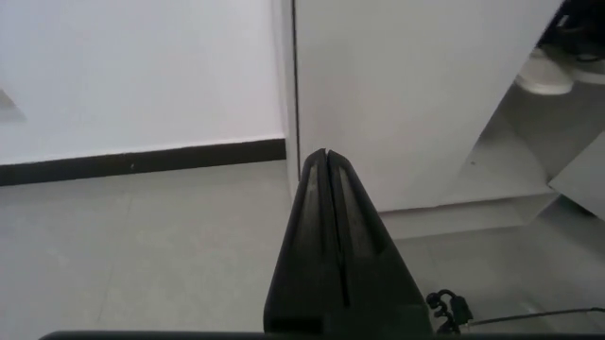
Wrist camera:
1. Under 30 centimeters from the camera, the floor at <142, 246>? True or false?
false
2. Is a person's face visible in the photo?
No, it is not.
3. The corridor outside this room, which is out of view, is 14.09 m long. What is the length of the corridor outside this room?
14.09 m
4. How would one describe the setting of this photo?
It is an indoor space with a smooth, pale grey floor and white vertical surfaces.
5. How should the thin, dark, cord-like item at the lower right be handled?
It should be lifted gently and without sharp pulling, in case it is attached to something.
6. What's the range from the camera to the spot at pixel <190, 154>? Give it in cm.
67.7 centimeters
